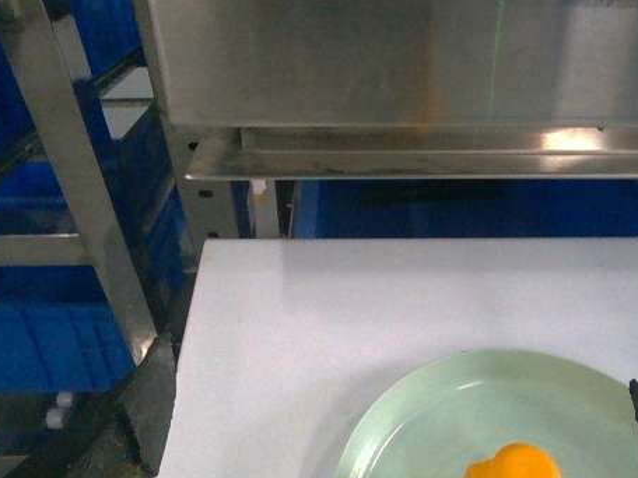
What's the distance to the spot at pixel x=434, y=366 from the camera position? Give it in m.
The camera is 0.291 m from the spot at pixel x=434, y=366.

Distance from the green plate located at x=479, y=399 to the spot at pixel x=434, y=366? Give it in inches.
Around 1.2 in, point to point.

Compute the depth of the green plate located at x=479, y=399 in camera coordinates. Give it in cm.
Somewhere near 29.0 cm.

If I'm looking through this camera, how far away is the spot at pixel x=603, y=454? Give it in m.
Estimated at 0.267 m.

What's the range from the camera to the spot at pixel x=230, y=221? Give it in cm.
Looks like 53.7 cm.

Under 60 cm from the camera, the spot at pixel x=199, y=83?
yes

